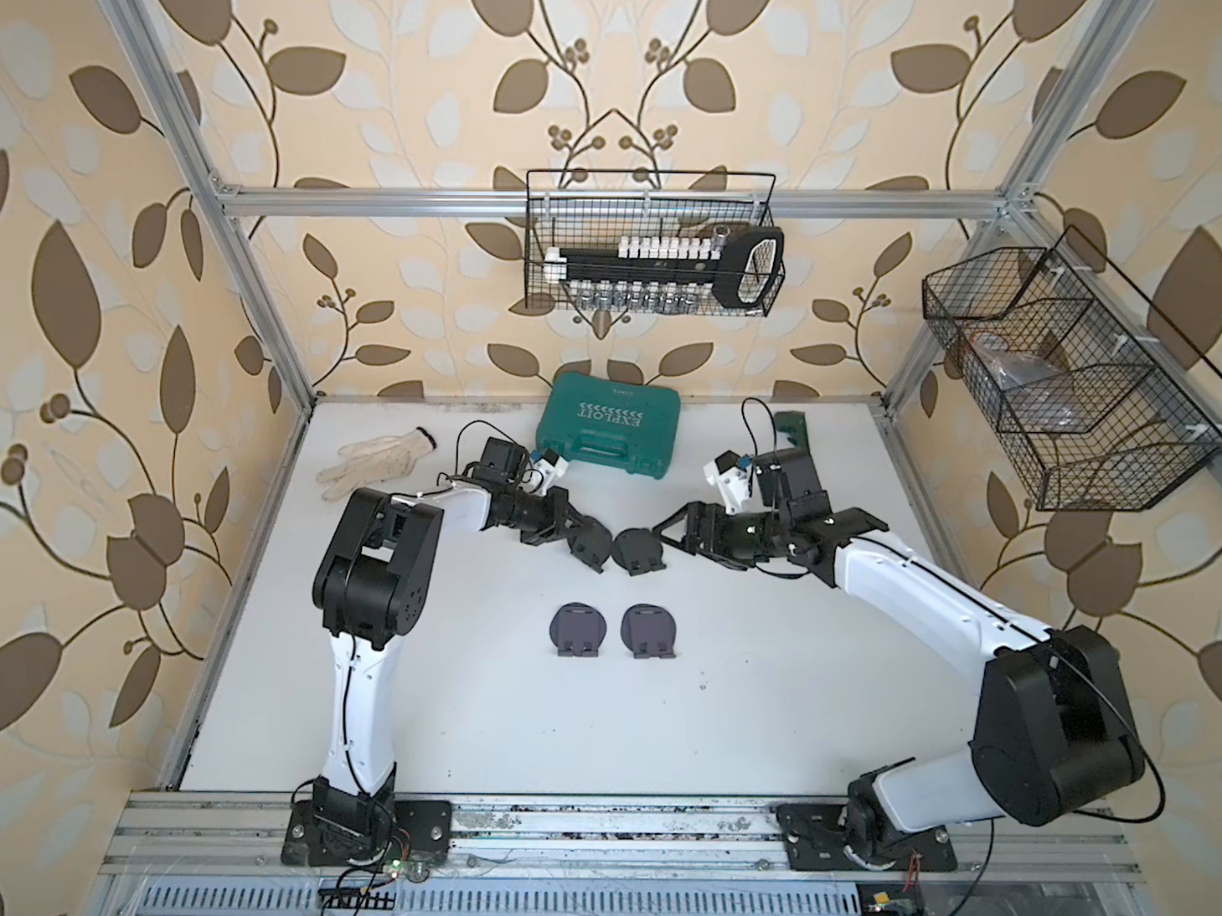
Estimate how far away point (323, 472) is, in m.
1.116
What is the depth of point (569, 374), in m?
1.214
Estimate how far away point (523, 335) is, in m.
1.127
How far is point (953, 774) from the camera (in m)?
0.537
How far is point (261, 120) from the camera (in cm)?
86.4
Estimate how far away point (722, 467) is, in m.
0.823
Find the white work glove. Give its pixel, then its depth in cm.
(375, 459), 112.9 cm
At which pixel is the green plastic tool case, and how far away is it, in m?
(605, 421), 1.132 m
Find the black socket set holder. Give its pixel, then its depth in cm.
(745, 265), 85.0 cm
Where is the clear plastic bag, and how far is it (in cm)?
(1034, 389), 70.7 cm
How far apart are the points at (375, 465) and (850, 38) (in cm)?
95.0
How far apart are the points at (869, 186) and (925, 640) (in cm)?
70.8
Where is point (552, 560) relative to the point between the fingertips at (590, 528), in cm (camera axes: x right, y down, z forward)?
-6.0, 4.8, -1.7
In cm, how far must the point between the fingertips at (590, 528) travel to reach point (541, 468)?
12.6
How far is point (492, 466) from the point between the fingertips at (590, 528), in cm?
21.4
